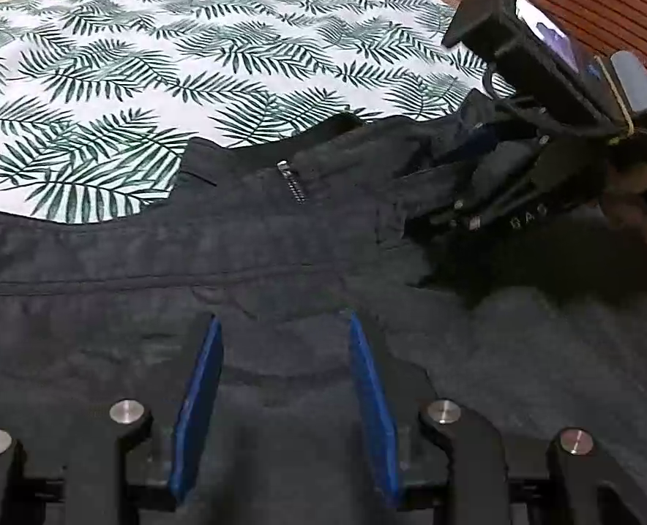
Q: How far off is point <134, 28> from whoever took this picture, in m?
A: Roughly 0.530 m from the viewpoint.
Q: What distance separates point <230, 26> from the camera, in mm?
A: Around 561 mm.
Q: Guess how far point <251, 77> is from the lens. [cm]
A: Roughly 46.6 cm.
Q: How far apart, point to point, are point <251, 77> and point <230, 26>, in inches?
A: approx 6.5 in
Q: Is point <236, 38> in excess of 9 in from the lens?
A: Yes.
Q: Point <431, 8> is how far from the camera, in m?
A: It's roughly 0.691 m from the lens.
